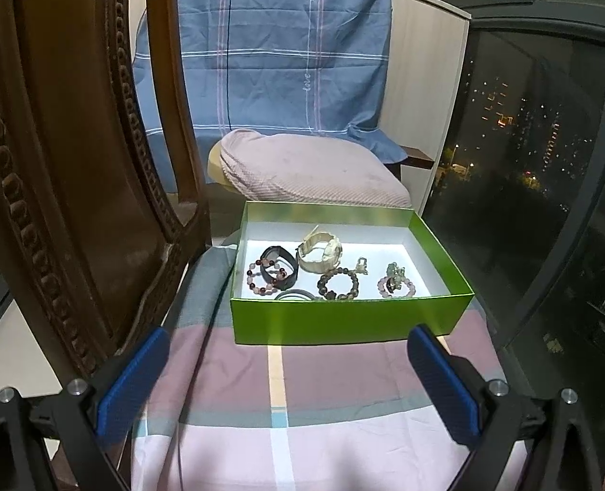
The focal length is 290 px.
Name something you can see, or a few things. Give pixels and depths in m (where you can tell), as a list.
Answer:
- small charm (362, 267): 0.417 m
- black band (282, 267)
- pale pink bracelet (397, 286)
- green box (349, 321): 0.292 m
- cream watch (320, 252): 0.435 m
- dark bead bracelet (337, 286)

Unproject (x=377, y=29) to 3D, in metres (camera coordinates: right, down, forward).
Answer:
(0.287, -0.786, 0.831)

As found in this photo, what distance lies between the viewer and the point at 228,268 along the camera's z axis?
37.3cm

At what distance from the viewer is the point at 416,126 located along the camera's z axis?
1.094 meters

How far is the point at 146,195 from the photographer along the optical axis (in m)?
0.229

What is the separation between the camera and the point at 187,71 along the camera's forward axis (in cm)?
82.4

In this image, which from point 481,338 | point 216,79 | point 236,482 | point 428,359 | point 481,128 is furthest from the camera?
point 481,128

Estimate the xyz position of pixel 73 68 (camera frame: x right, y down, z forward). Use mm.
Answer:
(-140, -111, 113)

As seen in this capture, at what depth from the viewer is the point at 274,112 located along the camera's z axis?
95.4cm

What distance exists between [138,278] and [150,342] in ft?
0.477

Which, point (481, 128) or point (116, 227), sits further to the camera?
point (481, 128)

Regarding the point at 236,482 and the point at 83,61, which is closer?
the point at 83,61

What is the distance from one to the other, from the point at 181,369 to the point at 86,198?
0.172 m

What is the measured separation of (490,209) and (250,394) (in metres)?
1.041

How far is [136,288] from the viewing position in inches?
8.10

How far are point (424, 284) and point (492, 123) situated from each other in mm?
887

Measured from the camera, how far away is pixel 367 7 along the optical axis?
780 mm

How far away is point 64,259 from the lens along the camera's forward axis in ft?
0.401
